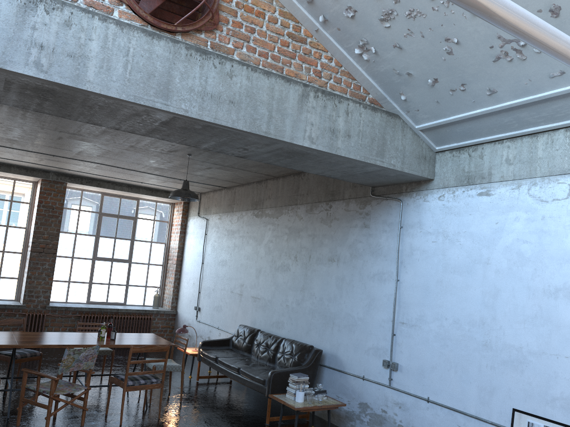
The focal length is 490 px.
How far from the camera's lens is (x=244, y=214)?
10.4m

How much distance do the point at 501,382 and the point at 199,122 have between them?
13.1 feet

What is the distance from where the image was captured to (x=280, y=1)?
16.9 ft

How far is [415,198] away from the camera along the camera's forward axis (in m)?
6.39

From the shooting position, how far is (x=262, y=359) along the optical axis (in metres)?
8.16

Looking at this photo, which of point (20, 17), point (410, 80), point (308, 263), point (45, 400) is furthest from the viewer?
point (308, 263)

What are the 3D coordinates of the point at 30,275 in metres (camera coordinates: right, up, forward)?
(-5.74, -1.40, 11.14)

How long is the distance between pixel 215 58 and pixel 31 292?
8851 millimetres

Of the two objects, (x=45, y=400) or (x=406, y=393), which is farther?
(x=45, y=400)

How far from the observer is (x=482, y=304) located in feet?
17.6

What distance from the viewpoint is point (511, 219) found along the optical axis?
5200mm

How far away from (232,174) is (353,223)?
320cm

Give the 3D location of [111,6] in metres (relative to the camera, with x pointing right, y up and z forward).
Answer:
(-1.49, 1.77, 4.24)

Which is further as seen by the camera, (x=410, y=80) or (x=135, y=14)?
(x=410, y=80)

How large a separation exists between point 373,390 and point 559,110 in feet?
13.3

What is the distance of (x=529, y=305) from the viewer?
4.91 m

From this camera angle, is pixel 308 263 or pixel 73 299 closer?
pixel 308 263

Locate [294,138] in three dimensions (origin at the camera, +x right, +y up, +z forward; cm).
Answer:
(9, 77, 506)

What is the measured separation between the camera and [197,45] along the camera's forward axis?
465 centimetres

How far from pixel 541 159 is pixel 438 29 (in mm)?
1720

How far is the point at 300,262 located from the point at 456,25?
4.88 metres

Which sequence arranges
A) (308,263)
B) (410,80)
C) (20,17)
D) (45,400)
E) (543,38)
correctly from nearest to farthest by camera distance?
(543,38), (20,17), (410,80), (45,400), (308,263)

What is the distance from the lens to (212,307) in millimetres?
11090
